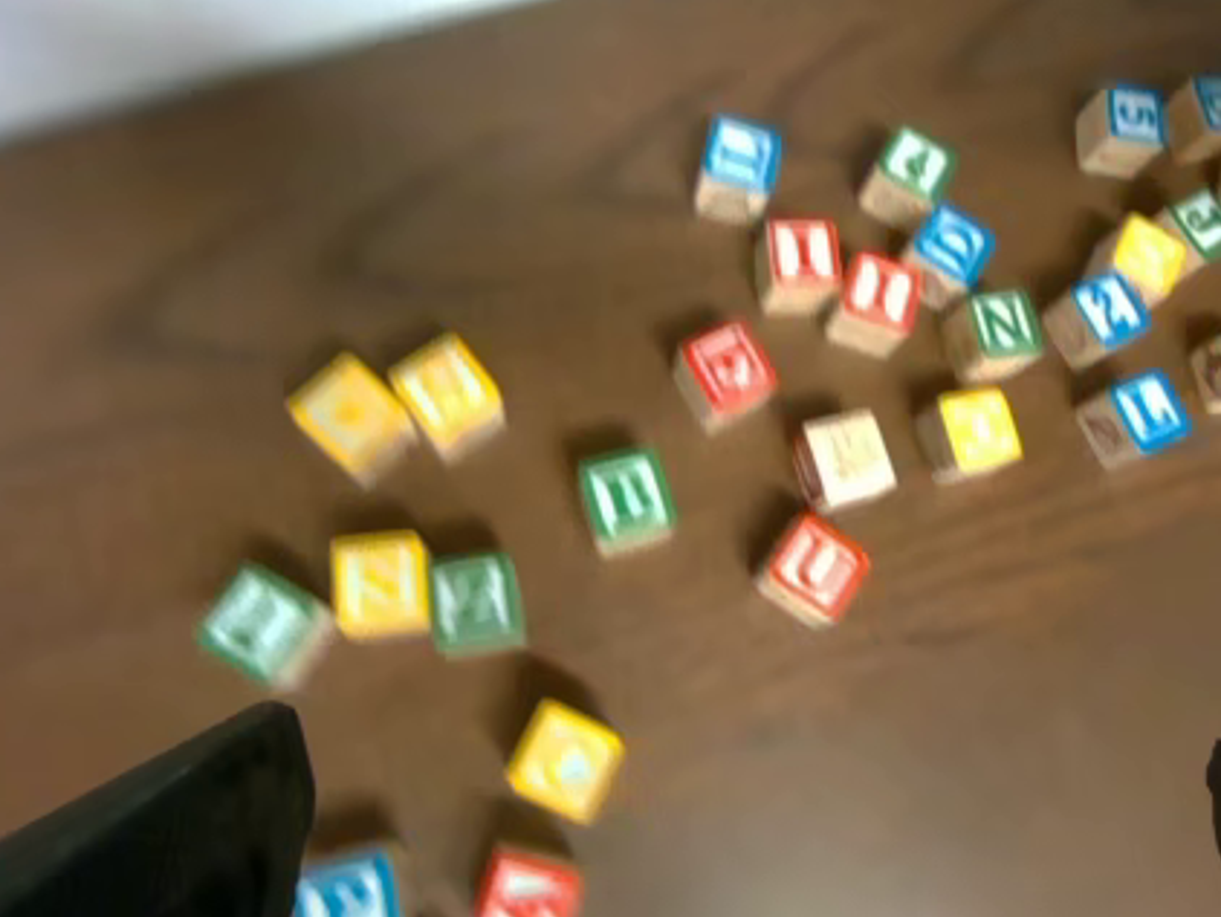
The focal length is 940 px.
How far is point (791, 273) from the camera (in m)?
0.39
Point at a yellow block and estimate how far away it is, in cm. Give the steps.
Pixel: (377, 559)
Opposite edges: (377, 532), (384, 633)
Span in pixels = sqrt((384 - 377)^2 + (633 - 532)^2) = 101 px
Real span ≈ 3.5 cm
Distance = focal length * real span / span in pixels = 940 * 3.5 / 101 = 32.6 cm
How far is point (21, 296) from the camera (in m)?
0.36
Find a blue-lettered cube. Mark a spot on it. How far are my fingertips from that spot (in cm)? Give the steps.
Where the fingertips would meet: at (744, 758), depth ≈ 9.5 cm
Blue-lettered cube: at (1124, 117), depth ≈ 45.2 cm
Forward = object depth - fingertip depth = 45.2 - 9.5 = 35.7 cm
Right of the fingertips ≈ 17.9 cm
Down from the fingertips ≈ -18.3 cm
Distance = sqrt(forward^2 + right^2 + down^2) = sqrt(35.7^2 + 17.9^2 + (-18.3)^2) = 43.9 cm
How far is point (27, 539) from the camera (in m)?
0.34
